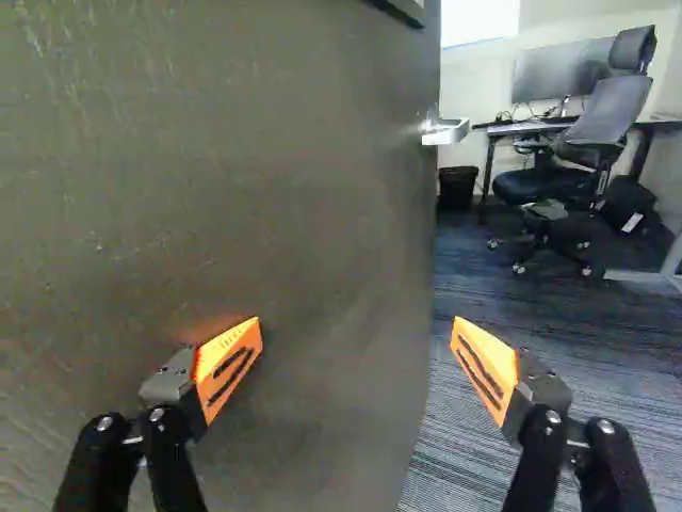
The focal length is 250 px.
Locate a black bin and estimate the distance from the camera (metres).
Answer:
(459, 187), 2.561 metres

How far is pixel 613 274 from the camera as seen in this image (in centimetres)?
140.6

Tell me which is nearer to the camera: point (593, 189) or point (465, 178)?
point (593, 189)

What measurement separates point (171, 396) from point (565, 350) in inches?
59.05

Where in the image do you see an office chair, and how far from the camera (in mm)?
(613, 112), 1306 mm

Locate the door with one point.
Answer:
(266, 213)

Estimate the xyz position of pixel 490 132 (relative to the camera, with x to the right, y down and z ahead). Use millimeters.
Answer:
(1108, -1049, 2001)

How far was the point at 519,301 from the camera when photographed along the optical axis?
1434 millimetres

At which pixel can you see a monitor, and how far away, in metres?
(555, 75), 1.960 metres

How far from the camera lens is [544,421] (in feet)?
0.33

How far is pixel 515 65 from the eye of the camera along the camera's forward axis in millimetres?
2054

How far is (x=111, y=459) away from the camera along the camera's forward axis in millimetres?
93

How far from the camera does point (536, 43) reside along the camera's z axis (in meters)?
2.01

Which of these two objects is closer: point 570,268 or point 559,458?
point 559,458

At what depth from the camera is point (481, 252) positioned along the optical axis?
1934 mm

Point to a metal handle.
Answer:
[448,130]

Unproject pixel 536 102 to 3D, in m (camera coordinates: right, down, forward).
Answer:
(1.609, -1.406, 2.167)

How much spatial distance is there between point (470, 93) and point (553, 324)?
2.17 meters

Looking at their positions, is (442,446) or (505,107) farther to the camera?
(505,107)

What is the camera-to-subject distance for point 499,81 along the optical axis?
2204mm

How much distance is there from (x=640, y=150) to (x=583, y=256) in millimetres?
1171

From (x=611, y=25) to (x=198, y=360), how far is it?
3233 millimetres
